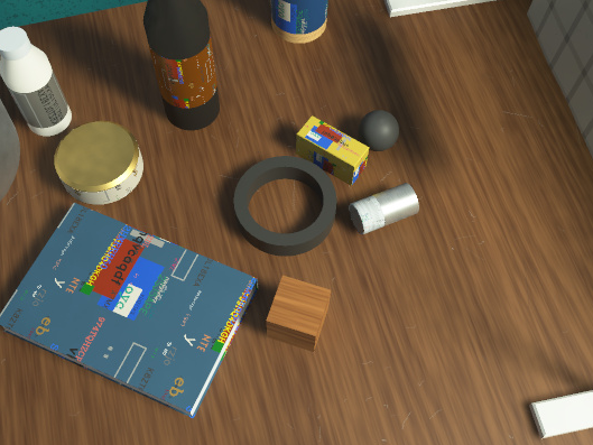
Estimate the camera's range to the spot at x=576, y=61. A rough figure will do. approx. 602 mm
Between the block located at x=297, y=313 and the ball located at x=378, y=130, which is nearer the lens? the block
How far does the camera sit from the spot at x=132, y=307? A rough figure will do. approx. 659 mm
depth from camera for the box located at x=331, y=150
A rough figure will do. approx. 724 mm
